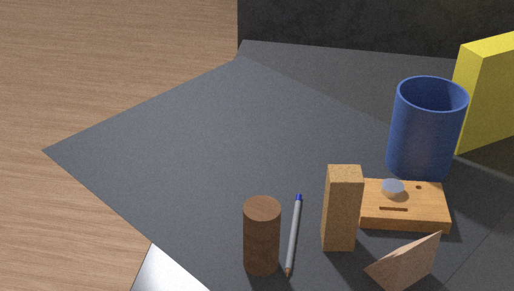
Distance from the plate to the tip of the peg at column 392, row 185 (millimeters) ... 10
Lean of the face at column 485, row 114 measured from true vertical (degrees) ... 0
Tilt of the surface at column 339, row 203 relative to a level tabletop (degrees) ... 90
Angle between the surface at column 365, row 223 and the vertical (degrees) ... 0
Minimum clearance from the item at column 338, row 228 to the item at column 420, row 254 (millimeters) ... 26
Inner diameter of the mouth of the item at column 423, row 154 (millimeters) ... 87
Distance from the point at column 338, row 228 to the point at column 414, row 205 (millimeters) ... 125
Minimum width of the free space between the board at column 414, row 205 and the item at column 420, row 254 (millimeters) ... 29
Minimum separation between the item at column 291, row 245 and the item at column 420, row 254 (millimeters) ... 82
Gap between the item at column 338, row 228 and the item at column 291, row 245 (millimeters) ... 29
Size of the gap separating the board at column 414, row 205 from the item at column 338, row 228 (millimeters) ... 15
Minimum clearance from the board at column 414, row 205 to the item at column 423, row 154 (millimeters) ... 17
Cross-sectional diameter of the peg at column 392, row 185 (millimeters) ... 29
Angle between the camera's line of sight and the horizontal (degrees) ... 37
